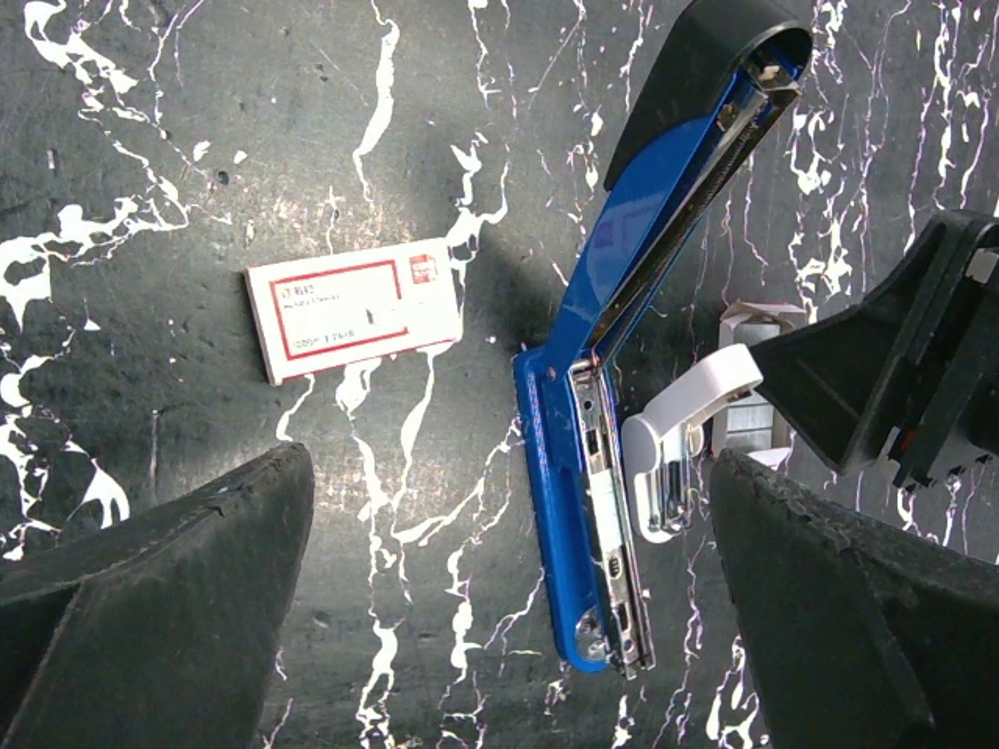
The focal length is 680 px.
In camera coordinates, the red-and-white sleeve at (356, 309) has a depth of 23.0 cm.
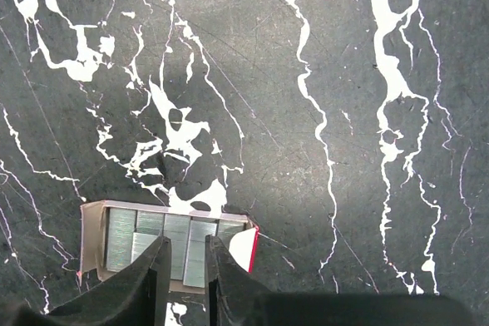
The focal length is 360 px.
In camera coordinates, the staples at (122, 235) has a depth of 17.1 cm.
